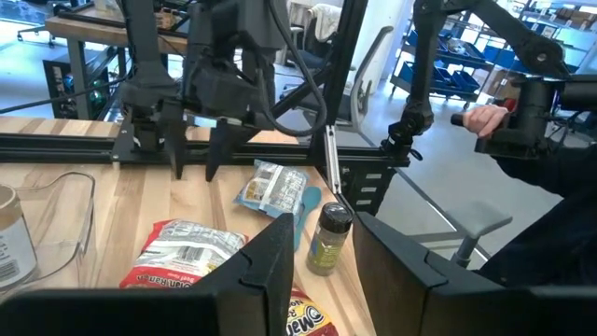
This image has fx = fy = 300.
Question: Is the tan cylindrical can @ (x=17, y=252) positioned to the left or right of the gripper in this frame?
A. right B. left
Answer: B. left

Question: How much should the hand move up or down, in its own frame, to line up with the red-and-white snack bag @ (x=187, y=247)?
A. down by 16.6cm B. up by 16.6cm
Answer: A. down by 16.6cm

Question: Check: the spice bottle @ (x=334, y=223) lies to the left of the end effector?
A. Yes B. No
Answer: B. No

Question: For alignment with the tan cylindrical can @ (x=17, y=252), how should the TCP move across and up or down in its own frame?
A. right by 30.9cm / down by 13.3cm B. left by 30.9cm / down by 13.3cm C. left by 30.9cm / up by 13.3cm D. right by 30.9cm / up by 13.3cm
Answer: B. left by 30.9cm / down by 13.3cm

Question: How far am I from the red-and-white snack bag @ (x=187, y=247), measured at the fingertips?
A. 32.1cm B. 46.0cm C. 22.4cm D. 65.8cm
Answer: A. 32.1cm

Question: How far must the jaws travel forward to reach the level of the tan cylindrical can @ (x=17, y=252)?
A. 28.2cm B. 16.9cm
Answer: B. 16.9cm

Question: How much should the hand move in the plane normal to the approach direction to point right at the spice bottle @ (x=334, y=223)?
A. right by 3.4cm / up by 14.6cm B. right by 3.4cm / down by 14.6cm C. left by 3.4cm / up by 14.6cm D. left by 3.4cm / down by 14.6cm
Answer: B. right by 3.4cm / down by 14.6cm

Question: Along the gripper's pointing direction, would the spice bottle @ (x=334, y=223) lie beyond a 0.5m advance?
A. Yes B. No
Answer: B. No

